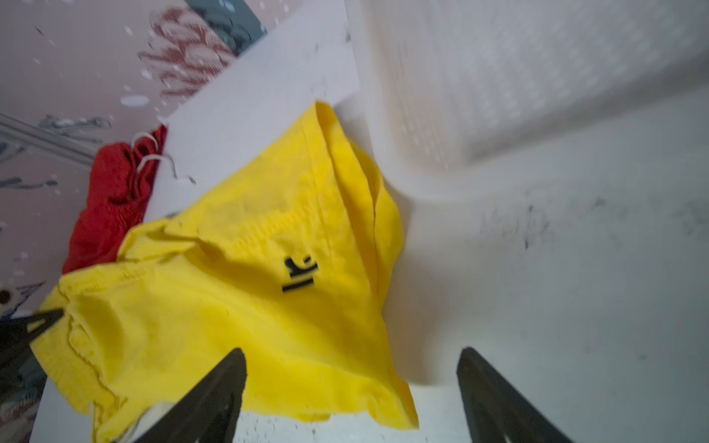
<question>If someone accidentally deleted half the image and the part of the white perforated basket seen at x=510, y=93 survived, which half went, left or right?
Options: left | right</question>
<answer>left</answer>
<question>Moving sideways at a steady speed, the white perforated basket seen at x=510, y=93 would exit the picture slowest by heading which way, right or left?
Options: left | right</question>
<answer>left</answer>
